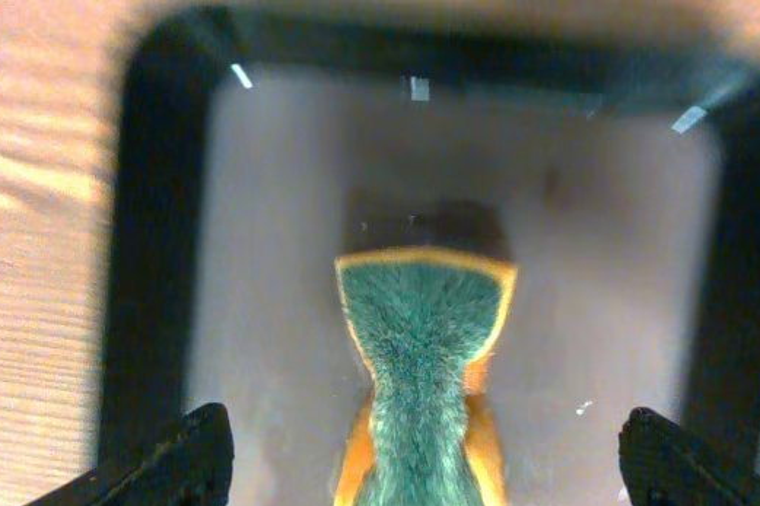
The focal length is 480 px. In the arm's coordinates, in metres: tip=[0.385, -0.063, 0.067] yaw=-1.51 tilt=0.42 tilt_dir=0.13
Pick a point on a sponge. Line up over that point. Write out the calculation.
Sponge: pixel (425, 293)
Spot straight below the gripper: (428, 375)
Offset right in the image ≈ -0.001 m
Offset up in the image ≈ 0.023 m
Image right, in the arm's axes = (cos(yaw), sin(yaw)) = (cos(-1.51), sin(-1.51)) = (0.061, -0.998)
Image up, in the arm's axes = (-sin(yaw), cos(yaw)) = (0.998, 0.061)
Move = offset right · image right + offset up · image up = -0.001 · (0.061, -0.998) + 0.023 · (0.998, 0.061) = (0.023, 0.002) m
New position = tip + move = (0.385, -0.063) + (0.023, 0.002) = (0.408, -0.061) m
Length of the move = √(0.023² + 0.002²) = 0.023 m
Lined up before the move (within 0.02 m)? 0.023 ≥ 0.02, so no
